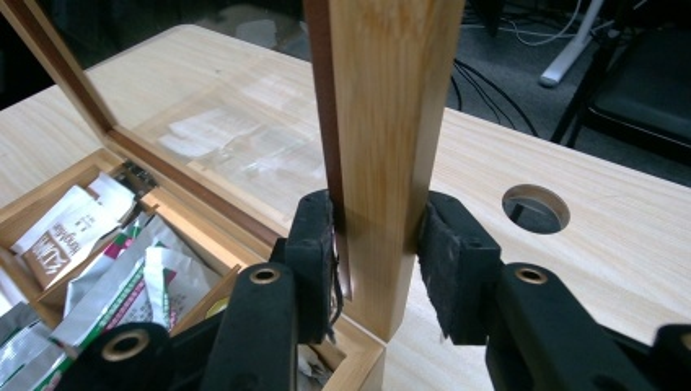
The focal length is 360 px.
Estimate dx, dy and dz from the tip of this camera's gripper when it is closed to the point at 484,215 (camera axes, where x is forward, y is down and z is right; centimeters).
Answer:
(16.6, 1.0, 10.1)

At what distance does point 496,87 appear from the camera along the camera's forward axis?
143.3 centimetres

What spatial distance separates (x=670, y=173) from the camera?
1.076 metres

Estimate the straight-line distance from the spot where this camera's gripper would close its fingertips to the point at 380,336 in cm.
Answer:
6.2

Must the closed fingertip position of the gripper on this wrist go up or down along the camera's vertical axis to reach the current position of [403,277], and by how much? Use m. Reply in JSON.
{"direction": "down", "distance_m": 0.018}

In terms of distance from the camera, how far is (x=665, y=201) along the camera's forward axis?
10.89 inches

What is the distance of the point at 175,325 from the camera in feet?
0.541

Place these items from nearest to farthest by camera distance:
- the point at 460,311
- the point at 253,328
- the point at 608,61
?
the point at 253,328 → the point at 460,311 → the point at 608,61

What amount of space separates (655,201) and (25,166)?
0.565 metres

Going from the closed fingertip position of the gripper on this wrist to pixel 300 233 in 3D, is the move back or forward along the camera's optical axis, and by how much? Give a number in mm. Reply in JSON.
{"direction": "back", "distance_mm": 35}

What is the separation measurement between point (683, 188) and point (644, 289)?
114mm

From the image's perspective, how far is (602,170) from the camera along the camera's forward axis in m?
0.302

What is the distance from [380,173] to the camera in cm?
8.0

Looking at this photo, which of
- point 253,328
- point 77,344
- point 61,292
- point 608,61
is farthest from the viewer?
point 608,61

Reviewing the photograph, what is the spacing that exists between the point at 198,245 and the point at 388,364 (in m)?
0.130

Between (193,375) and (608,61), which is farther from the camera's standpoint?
(608,61)

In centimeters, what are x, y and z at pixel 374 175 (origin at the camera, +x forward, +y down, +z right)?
(8.1, -0.5, 0.7)

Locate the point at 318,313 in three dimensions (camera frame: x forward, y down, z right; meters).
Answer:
(0.077, 0.026, -0.006)

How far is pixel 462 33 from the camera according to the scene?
1.734 m

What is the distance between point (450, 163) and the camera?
0.317m

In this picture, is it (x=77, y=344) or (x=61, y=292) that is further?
(x=61, y=292)

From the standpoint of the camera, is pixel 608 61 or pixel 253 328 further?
pixel 608 61

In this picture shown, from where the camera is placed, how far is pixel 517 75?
1475mm

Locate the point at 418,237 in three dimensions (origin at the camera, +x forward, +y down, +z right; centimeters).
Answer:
(10.0, 1.2, 2.1)

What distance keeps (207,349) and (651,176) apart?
0.365 metres

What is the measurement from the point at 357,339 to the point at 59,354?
0.124 meters

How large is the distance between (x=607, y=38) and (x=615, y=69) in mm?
109
